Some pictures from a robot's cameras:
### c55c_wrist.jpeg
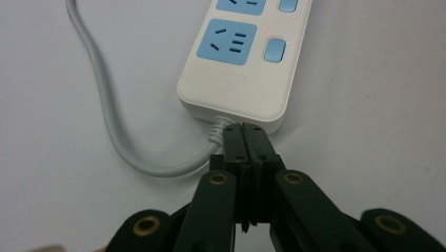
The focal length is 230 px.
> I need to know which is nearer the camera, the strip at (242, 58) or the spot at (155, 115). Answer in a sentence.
When the strip at (242, 58) and the spot at (155, 115) are compared by distance to the camera, the closer is the strip at (242, 58).
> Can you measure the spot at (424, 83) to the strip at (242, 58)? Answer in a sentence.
The distance from the spot at (424, 83) to the strip at (242, 58) is 13.0 cm.
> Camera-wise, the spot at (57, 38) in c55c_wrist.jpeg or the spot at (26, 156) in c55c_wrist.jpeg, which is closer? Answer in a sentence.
Of the spot at (57, 38) in c55c_wrist.jpeg and the spot at (26, 156) in c55c_wrist.jpeg, nearest the camera position is the spot at (26, 156) in c55c_wrist.jpeg.
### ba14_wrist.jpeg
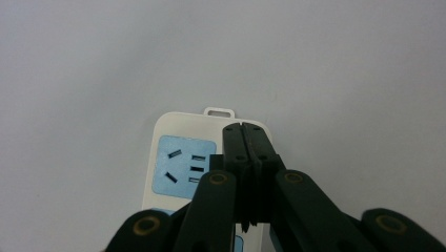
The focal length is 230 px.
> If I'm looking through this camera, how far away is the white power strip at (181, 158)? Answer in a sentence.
In camera coordinates, the white power strip at (181, 158) has a depth of 13.4 cm.
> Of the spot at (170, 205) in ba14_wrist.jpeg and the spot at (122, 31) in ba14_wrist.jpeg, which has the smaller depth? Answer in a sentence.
Comparing how far the spot at (170, 205) in ba14_wrist.jpeg and the spot at (122, 31) in ba14_wrist.jpeg are from the camera, the nearer is the spot at (170, 205) in ba14_wrist.jpeg.
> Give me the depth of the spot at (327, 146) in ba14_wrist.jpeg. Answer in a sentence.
The estimated depth of the spot at (327, 146) in ba14_wrist.jpeg from the camera is 15.6 cm.
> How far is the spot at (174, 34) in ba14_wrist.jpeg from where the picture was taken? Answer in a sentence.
The estimated depth of the spot at (174, 34) in ba14_wrist.jpeg from the camera is 17.6 cm.
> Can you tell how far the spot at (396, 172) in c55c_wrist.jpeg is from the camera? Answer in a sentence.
From where the picture was taken, the spot at (396, 172) in c55c_wrist.jpeg is about 14.3 cm away.
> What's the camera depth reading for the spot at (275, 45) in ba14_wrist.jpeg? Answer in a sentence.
The distance between the lens and the spot at (275, 45) in ba14_wrist.jpeg is 16.9 cm.
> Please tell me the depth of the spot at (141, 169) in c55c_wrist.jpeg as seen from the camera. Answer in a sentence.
The z-distance from the camera to the spot at (141, 169) in c55c_wrist.jpeg is 15.2 cm.
